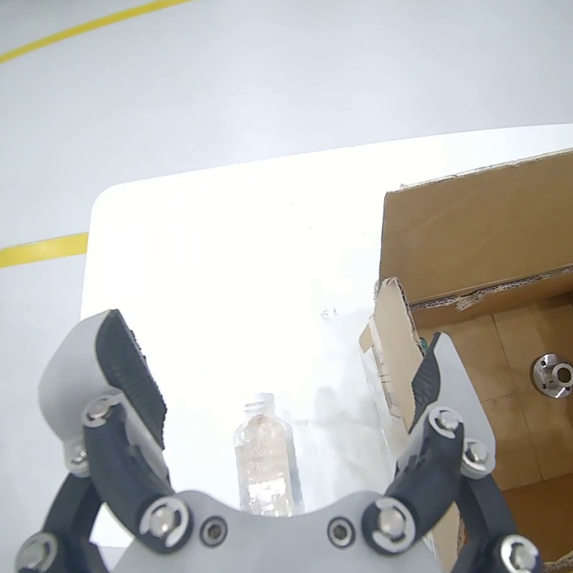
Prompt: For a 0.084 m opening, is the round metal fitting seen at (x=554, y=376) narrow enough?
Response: Yes.

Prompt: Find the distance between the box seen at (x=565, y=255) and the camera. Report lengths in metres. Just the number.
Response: 0.241

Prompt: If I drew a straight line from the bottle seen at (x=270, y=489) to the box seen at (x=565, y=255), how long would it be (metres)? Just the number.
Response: 0.391

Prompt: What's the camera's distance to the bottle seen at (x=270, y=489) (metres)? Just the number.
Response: 0.369

